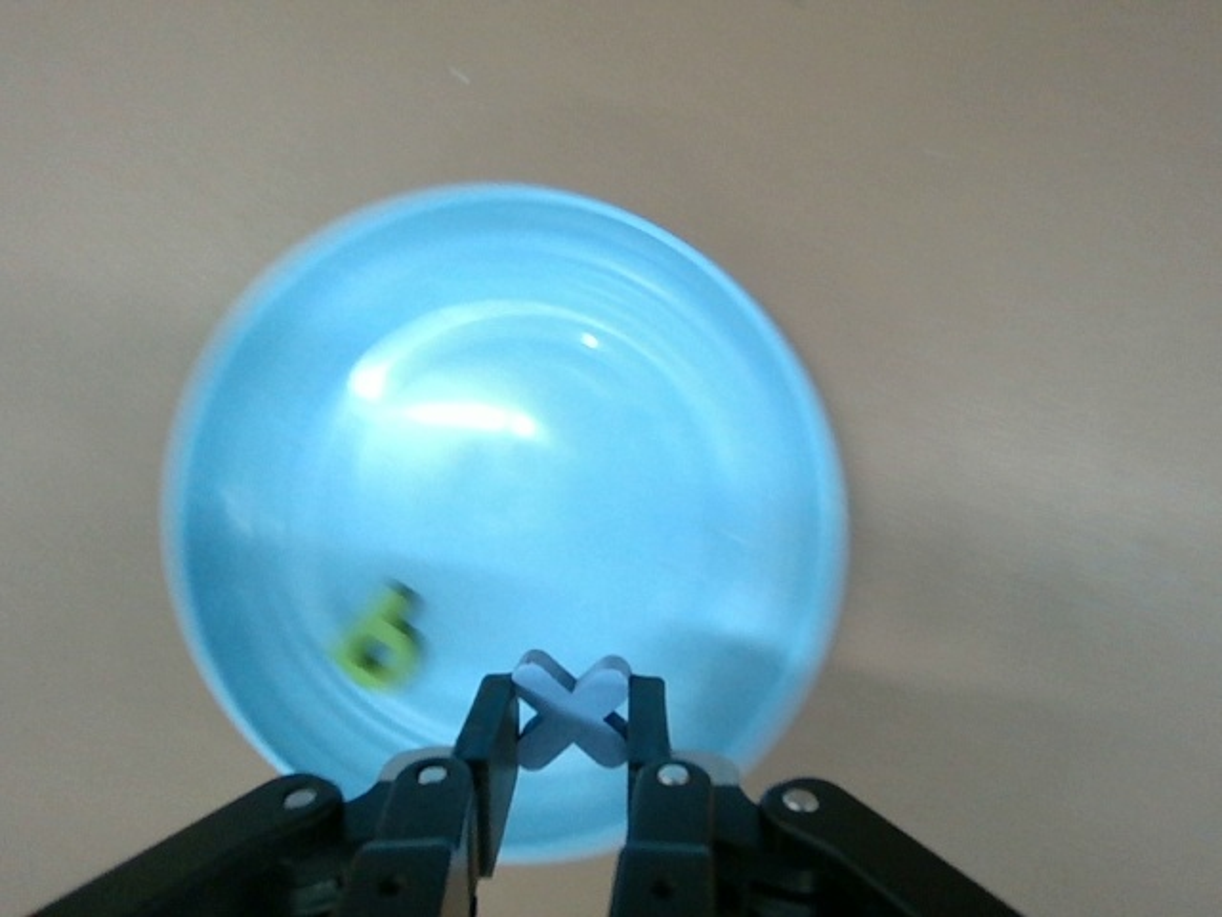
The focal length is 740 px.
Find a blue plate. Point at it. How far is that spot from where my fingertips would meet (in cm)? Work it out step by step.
Where the fingertips would meet: at (570, 746), depth ≈ 16.4 cm
Blue plate: at (499, 402), depth ≈ 23.7 cm
Forward = object depth - fingertip depth = 23.7 - 16.4 = 7.3 cm
Right of the fingertips ≈ -2.7 cm
Down from the fingertips ≈ -8.3 cm
Distance = √(forward² + right² + down²) = √(7.3² + (-2.7)² + (-8.3)²) = 11.4 cm
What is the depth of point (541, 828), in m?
0.226
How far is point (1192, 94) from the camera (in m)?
0.228
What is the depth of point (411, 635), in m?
0.238
